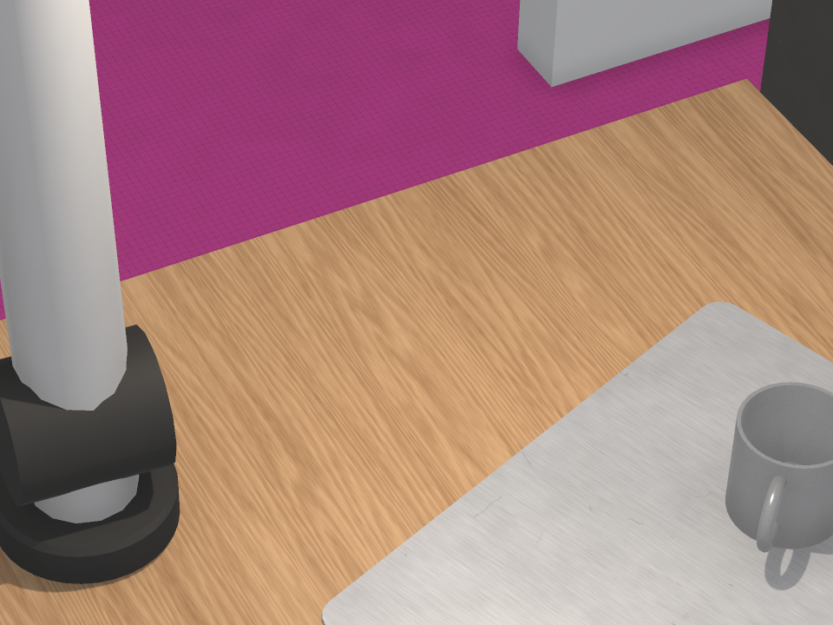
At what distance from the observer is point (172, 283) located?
2049 millimetres

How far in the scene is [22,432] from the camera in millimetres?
1744

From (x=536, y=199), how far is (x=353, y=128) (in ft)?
4.214

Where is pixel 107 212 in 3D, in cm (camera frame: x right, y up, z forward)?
(-19.3, 6.3, 169.5)

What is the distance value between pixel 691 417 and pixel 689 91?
1.561 meters

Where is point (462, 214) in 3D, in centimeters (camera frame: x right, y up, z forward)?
(3.6, 7.6, 211.4)

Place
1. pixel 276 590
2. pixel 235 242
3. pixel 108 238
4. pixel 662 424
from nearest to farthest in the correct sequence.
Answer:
1. pixel 108 238
2. pixel 276 590
3. pixel 662 424
4. pixel 235 242

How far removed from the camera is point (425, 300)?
2.040 meters

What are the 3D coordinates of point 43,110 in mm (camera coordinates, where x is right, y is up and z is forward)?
(-223, 120, 1620)

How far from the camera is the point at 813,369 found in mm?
1991

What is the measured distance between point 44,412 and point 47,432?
0.51 inches

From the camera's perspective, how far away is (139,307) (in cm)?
202.8

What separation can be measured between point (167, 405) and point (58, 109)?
241 mm

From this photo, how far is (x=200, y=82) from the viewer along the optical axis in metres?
3.457

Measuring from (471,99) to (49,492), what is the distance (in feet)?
5.708

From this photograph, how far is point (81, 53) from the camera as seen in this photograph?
1.618 metres

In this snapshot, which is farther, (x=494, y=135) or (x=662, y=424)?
(x=494, y=135)

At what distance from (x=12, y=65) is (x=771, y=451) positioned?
24.66 inches

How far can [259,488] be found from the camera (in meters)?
1.894

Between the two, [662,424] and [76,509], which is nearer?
[76,509]

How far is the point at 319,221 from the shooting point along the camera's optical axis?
210.5 cm

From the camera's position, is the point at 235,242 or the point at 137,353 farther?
the point at 235,242

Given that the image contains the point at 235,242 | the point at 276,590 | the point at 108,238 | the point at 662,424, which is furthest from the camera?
the point at 235,242
